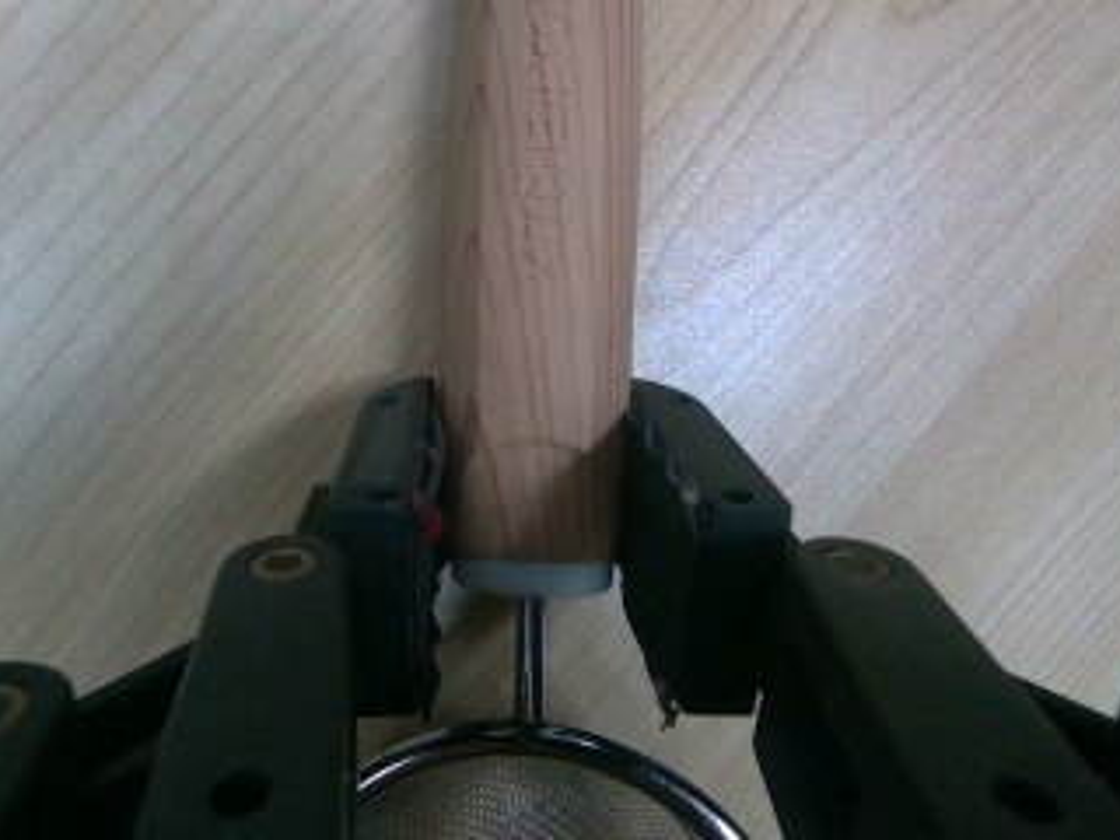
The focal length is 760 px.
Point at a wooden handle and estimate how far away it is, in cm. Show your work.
Pixel: (551, 50)
Edges: (451, 291), (630, 296)
Size in the image = sqrt((630 - 451)^2 + (296 - 291)^2) = 179 px
Real size ≈ 2.0 cm
Depth = focal length * real size / size in the image = 760 * 2.0 / 179 = 8.5 cm
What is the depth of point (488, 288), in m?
0.08
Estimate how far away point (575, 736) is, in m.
0.09
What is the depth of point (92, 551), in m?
0.10
